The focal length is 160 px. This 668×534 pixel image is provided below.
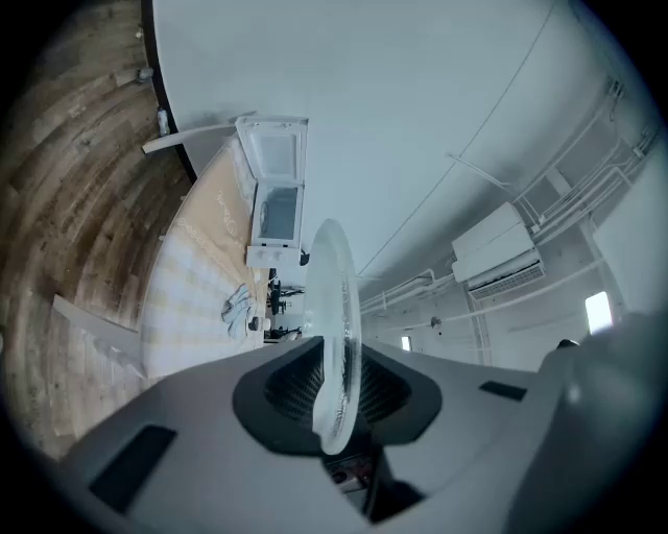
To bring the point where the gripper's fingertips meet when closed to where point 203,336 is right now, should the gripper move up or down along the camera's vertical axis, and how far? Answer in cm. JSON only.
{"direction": "down", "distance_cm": 13.9}

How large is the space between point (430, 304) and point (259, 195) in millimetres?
3607

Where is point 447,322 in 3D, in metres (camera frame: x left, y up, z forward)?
(-2.133, -1.115, 2.514)

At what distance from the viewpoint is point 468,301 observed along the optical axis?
2.029 meters

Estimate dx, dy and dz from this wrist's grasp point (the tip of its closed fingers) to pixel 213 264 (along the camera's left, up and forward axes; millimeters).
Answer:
(367, 54, 285)

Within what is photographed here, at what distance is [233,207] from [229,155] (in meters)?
0.179

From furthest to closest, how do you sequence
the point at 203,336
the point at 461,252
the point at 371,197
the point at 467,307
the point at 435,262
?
the point at 435,262 → the point at 467,307 → the point at 461,252 → the point at 371,197 → the point at 203,336

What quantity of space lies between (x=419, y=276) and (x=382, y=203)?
1.459 meters

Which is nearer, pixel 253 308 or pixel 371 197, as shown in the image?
pixel 253 308

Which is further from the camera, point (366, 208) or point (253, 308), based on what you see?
point (366, 208)

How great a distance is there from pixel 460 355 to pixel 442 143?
3091 millimetres

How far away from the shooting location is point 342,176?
1173mm

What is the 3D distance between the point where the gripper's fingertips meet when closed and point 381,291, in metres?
4.309

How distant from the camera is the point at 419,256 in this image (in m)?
2.481

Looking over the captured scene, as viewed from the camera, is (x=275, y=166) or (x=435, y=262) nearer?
(x=275, y=166)

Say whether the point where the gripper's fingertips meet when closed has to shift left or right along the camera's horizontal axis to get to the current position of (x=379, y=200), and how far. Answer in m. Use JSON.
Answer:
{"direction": "right", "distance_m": 0.415}

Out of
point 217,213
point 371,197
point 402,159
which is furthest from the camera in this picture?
point 371,197

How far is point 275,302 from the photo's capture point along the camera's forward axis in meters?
3.340

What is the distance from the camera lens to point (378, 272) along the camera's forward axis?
311.9cm

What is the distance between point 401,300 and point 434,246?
1251mm

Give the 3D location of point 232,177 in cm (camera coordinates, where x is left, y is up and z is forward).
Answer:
(35.8, 30.2, 44.7)

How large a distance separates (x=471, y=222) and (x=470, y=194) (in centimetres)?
58.6

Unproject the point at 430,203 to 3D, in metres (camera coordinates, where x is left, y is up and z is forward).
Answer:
(-0.972, 0.620, 1.399)

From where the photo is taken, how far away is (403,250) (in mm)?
2310

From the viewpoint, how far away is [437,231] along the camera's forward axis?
1.828 meters

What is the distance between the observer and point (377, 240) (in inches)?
80.45

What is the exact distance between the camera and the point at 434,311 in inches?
113.96
